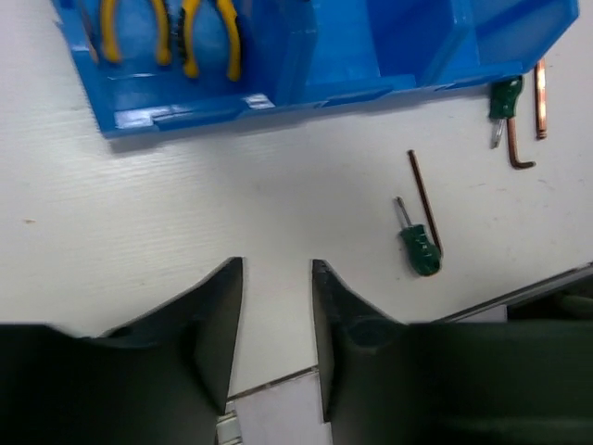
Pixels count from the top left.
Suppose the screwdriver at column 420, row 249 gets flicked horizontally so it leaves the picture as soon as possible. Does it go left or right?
right

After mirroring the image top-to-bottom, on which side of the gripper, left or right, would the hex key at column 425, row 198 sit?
right

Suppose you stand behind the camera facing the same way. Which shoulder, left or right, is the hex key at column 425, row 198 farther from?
left

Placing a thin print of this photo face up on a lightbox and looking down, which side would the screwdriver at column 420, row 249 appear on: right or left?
right

